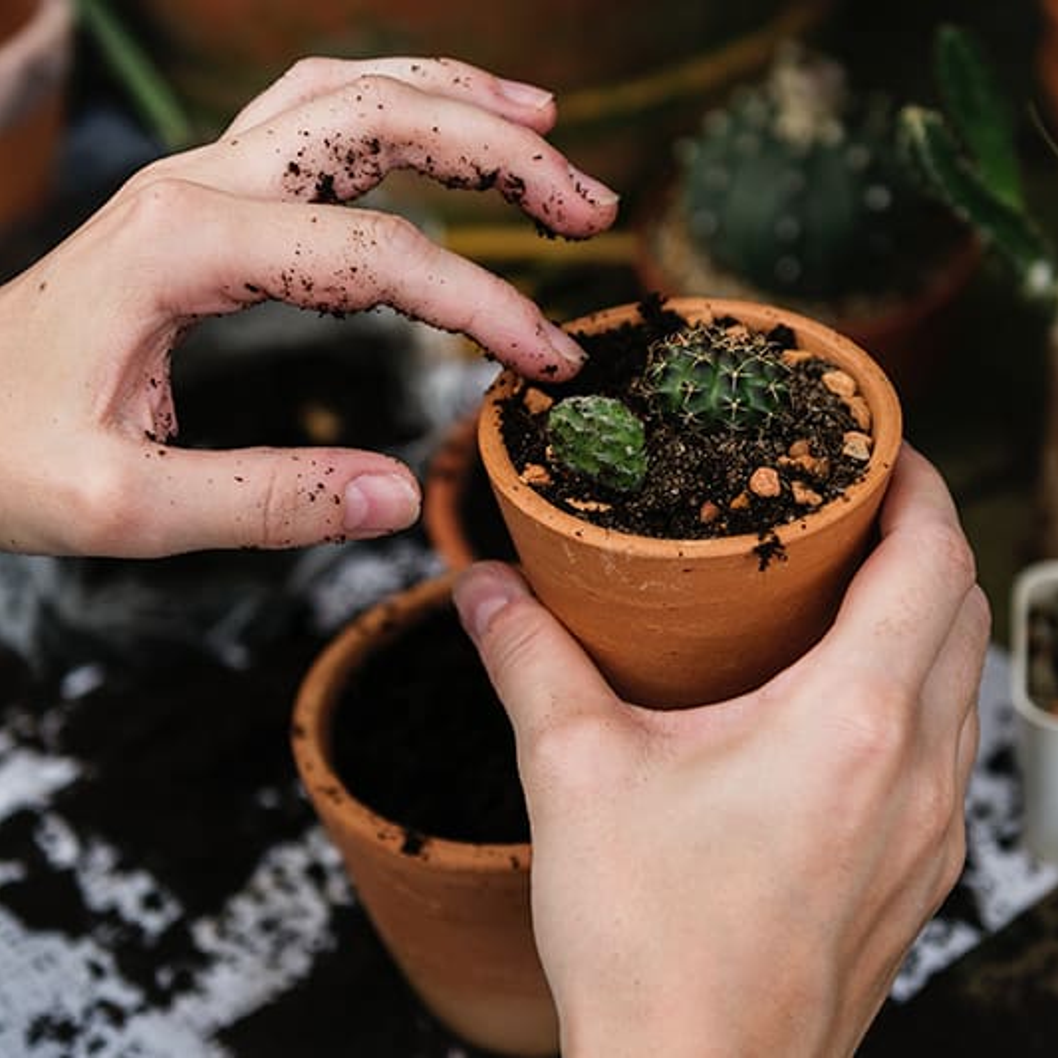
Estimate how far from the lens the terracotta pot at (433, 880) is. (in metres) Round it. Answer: 0.54 metres
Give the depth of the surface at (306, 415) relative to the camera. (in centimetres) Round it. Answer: 75 centimetres
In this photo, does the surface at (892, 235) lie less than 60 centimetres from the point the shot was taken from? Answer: no
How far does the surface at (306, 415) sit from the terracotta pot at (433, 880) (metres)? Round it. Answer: 0.24 metres
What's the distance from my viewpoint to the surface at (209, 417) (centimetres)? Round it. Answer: 74 centimetres
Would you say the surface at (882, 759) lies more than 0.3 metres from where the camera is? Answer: yes
